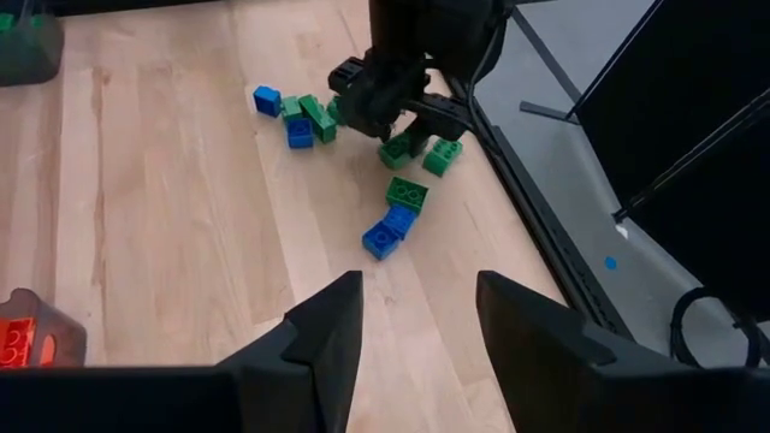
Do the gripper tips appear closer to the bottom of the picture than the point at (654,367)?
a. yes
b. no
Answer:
b. no
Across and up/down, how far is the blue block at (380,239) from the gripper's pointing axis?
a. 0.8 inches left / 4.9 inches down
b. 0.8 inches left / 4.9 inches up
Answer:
a. 0.8 inches left / 4.9 inches down
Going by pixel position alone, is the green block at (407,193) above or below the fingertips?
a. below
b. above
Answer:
b. above
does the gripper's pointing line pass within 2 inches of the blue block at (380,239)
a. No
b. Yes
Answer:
a. No
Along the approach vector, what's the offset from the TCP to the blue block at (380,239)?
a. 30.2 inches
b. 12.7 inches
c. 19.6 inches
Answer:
b. 12.7 inches
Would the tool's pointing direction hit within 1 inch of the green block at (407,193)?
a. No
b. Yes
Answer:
a. No
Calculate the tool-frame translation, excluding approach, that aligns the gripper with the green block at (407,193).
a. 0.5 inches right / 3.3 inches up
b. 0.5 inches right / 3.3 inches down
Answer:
b. 0.5 inches right / 3.3 inches down
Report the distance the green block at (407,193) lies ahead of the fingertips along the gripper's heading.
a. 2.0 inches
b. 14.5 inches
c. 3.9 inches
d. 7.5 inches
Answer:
b. 14.5 inches
